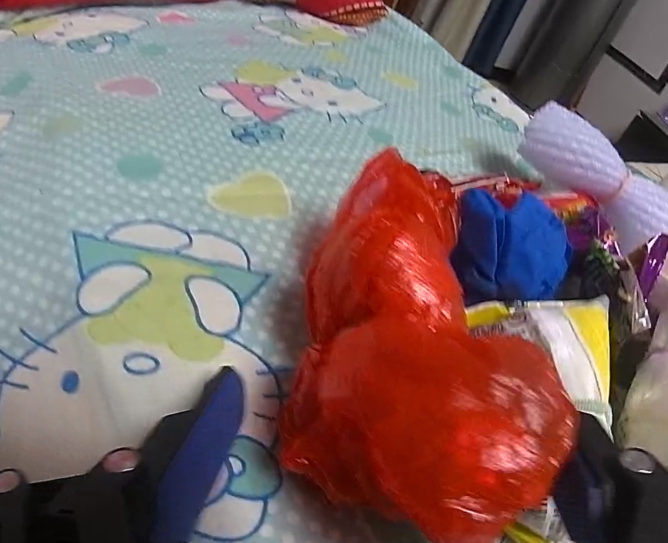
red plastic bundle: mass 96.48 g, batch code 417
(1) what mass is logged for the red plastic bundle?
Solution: The logged mass is 96.48 g.
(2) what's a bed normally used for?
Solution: Sleeping or resting.
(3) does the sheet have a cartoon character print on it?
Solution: Yes, it does.
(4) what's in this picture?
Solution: A shiny red plastic bundle sits between gripper fingers on a cartoon-print sheet, with assorted wrappers and other items piled beside it.
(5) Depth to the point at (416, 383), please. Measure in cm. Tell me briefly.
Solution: The camera is 8 centimetres from the point at (416, 383).
